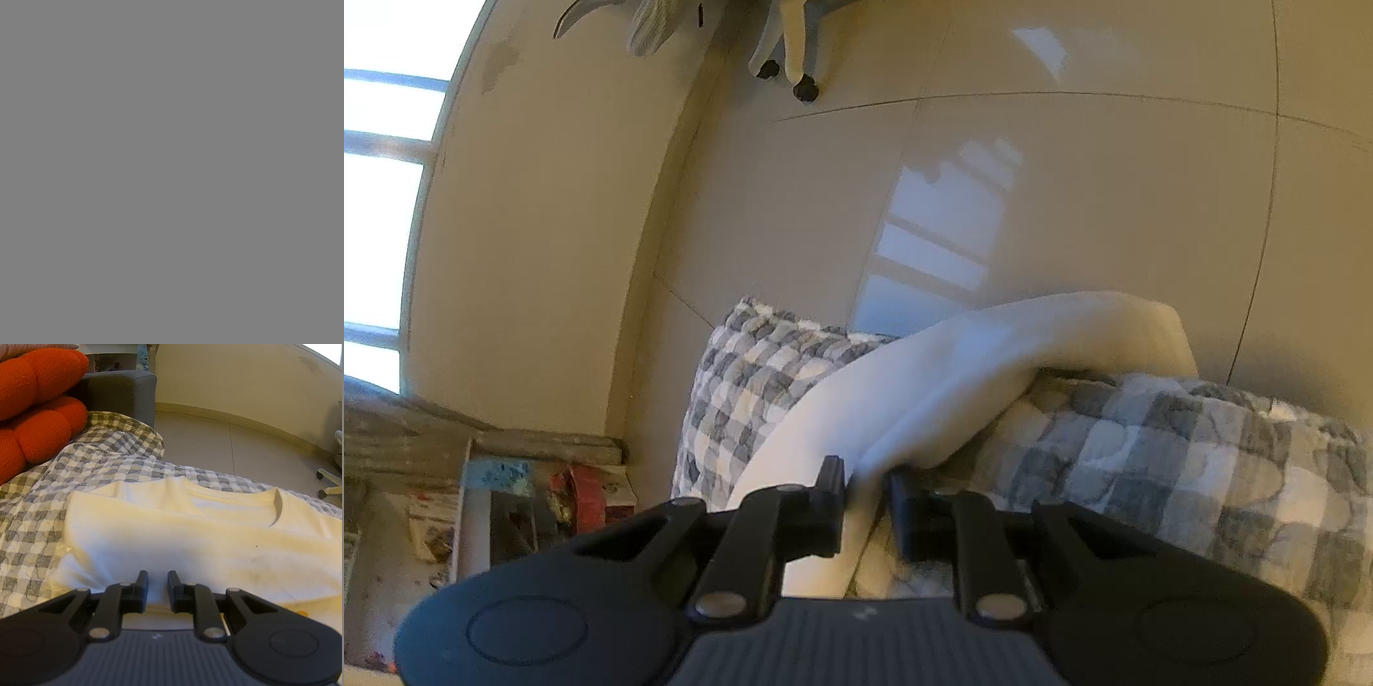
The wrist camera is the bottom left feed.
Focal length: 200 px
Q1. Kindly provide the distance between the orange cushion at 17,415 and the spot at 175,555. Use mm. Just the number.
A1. 398

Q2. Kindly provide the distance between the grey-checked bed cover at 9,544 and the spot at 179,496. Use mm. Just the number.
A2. 220

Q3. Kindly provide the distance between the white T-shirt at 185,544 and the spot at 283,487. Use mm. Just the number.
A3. 1152

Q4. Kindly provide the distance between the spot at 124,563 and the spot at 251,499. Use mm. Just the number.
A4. 190

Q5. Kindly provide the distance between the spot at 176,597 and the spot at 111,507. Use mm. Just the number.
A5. 134

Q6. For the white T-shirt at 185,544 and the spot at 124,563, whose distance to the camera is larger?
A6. white T-shirt at 185,544

